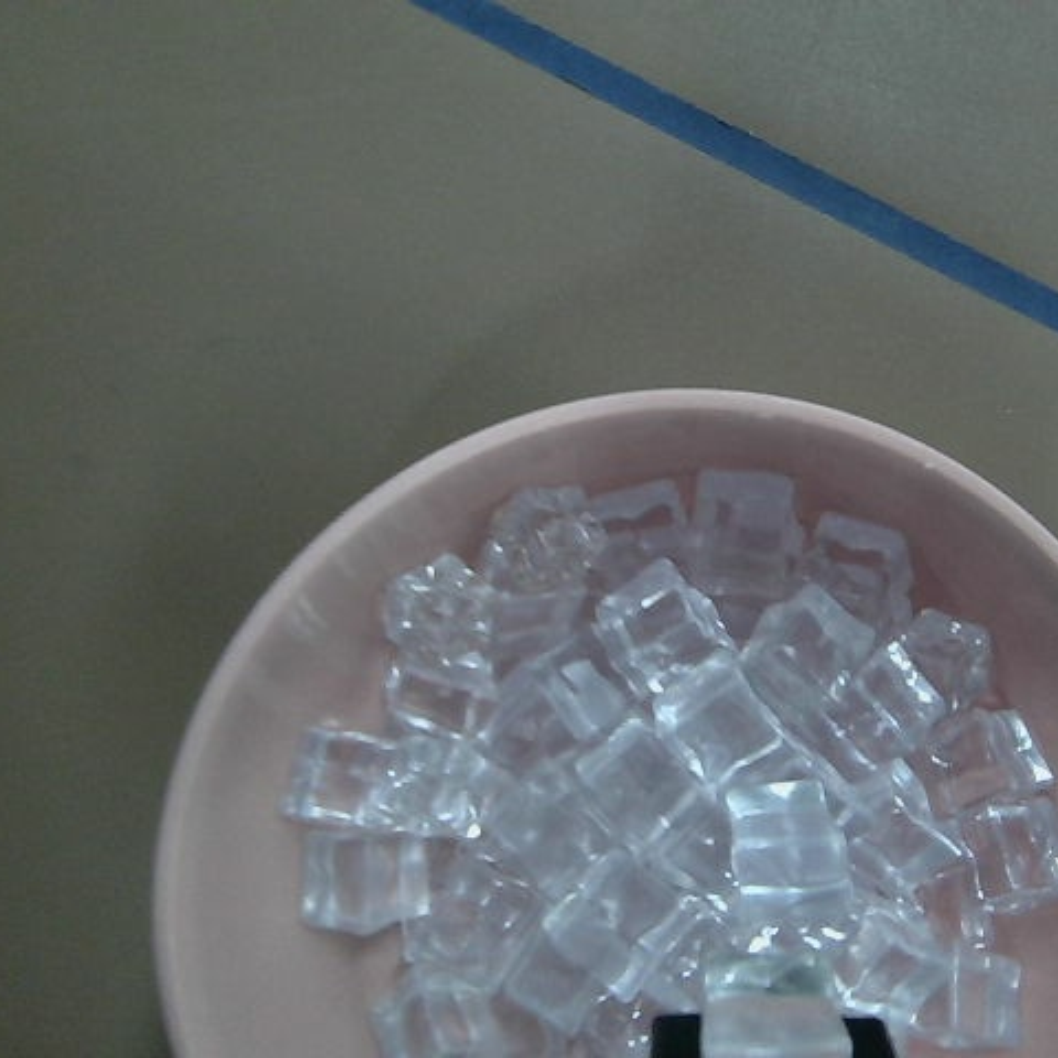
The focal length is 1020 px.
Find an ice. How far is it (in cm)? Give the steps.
Location: (1028, 871)
Edges: (1003, 803), (1037, 906)
Span in pixels = sqrt((1037 - 1003)^2 + (906 - 803)^2) = 108 px
Real span: about 2.6 cm
Distance from the camera = focal length * real span / span in pixels = 1020 * 2.6 / 108 = 24.6 cm
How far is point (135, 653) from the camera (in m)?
0.283
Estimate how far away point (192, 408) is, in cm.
27.9
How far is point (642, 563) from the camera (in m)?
0.238
